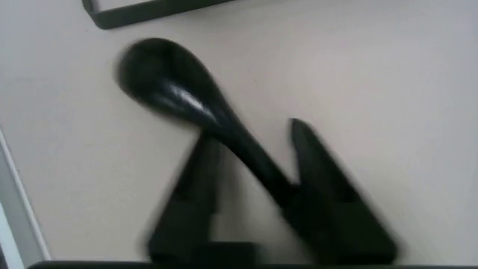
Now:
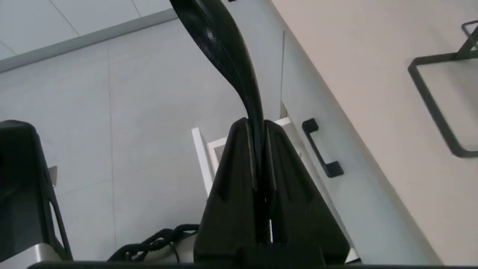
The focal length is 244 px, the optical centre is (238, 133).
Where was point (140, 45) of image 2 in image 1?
out of view
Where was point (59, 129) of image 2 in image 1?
out of view
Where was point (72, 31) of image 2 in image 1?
out of view
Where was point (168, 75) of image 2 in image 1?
out of view
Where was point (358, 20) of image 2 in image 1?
out of view
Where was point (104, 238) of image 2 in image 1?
out of view
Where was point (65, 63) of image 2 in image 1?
out of view
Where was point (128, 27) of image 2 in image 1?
out of view
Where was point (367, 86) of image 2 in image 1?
out of view
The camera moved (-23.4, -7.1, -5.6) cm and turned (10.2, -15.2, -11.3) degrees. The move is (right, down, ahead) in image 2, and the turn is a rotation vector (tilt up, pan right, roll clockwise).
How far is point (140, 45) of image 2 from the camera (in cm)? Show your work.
Same point in image 1: out of view, so can't triangulate
Depth by eye ≈ 149.2 cm
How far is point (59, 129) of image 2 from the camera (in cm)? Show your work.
Same point in image 1: out of view, so can't triangulate
Depth by eye ≈ 132.5 cm
